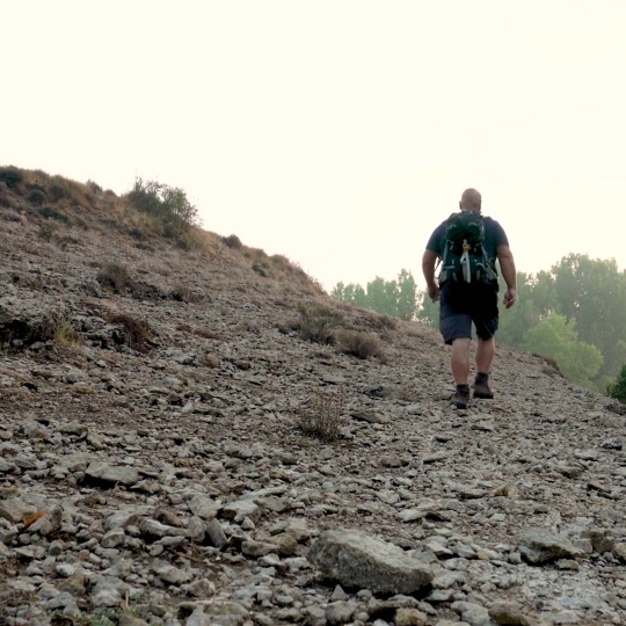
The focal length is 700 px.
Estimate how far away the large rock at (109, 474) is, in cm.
417.2
